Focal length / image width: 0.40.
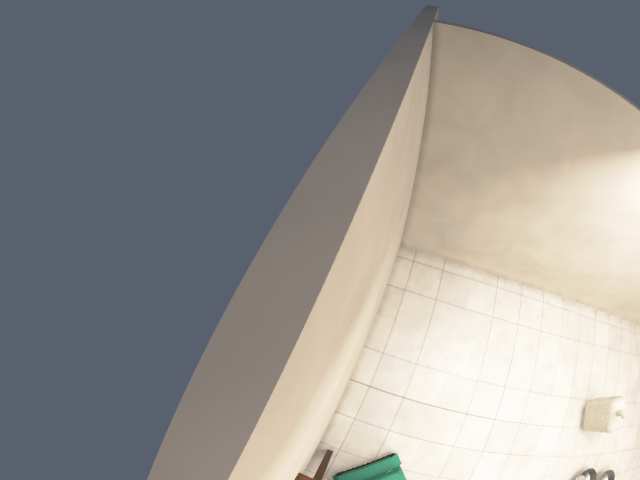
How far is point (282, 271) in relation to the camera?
0.247m

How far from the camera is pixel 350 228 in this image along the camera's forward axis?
0.267 m

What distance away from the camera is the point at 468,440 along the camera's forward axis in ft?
4.474

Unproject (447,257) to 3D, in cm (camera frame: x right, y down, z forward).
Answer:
(120.3, 16.5, 218.5)

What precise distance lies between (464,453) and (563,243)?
1842 mm

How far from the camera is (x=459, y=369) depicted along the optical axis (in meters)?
1.705

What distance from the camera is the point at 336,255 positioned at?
247 millimetres

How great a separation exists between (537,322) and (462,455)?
55.10 inches

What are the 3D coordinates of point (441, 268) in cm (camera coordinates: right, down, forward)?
(114.1, 26.8, 218.7)

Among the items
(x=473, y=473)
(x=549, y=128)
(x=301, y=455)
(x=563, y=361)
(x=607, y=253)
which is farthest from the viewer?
(x=563, y=361)

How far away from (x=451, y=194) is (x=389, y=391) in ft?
5.155

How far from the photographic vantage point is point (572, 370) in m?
1.353

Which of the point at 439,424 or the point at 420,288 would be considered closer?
the point at 439,424

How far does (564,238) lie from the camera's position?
1.249m

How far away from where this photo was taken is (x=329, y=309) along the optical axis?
0.950 ft

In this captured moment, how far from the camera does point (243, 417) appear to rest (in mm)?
178

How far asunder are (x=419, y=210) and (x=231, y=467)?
1932 mm

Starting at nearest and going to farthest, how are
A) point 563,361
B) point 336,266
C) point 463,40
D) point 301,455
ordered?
point 336,266 < point 301,455 < point 463,40 < point 563,361

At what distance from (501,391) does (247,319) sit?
2.404 meters

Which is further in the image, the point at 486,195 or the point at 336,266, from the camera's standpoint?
the point at 486,195

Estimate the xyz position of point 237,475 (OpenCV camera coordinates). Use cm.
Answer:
(-8.1, 23.2, 16.4)

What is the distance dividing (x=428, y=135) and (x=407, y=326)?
1.515m

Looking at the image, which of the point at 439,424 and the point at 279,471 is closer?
the point at 279,471
